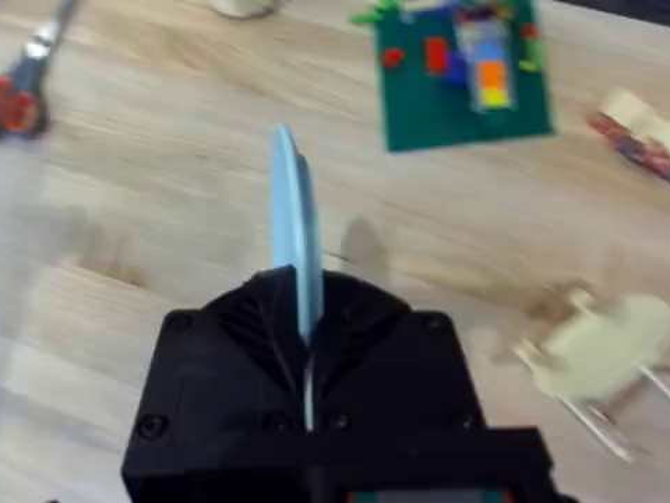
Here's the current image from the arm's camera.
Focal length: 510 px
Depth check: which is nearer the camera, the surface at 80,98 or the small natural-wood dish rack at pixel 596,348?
the small natural-wood dish rack at pixel 596,348
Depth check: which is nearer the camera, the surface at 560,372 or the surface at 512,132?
the surface at 560,372
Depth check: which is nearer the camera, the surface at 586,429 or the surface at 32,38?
the surface at 586,429
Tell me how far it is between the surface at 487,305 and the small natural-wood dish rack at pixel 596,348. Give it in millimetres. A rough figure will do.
100 millimetres
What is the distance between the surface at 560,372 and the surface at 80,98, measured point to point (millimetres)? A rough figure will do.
538 millimetres
